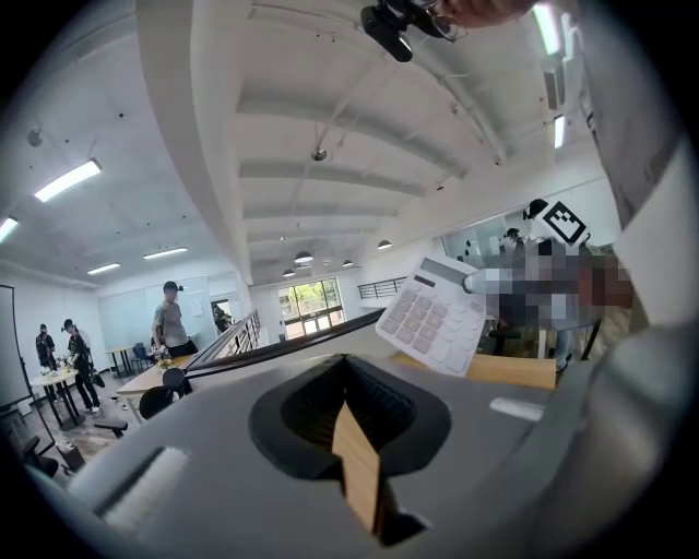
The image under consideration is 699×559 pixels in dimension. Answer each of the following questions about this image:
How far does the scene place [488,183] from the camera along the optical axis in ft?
11.491

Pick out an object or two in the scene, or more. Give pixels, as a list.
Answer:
- calculator [433, 323]

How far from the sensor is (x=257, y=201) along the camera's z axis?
3.580 m

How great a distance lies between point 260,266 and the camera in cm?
590.7

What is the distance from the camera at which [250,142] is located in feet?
6.599

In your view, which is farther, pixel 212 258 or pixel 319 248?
pixel 319 248

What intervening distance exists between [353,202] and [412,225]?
232.1 centimetres

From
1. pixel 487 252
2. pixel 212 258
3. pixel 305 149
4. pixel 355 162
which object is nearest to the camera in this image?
pixel 305 149

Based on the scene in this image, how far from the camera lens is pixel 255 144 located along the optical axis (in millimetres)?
2093

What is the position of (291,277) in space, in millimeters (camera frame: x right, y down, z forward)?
(-2147, -3, 6151)

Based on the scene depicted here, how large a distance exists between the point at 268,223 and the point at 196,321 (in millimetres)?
3415

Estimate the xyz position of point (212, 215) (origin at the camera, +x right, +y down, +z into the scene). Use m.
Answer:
(-1.298, -0.603, 1.277)

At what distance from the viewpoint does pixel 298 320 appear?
5804 millimetres

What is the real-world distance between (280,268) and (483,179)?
7488 mm

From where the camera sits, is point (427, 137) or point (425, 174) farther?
point (425, 174)

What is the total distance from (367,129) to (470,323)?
3.212 metres

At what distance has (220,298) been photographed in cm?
420.7

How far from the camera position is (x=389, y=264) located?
6127mm
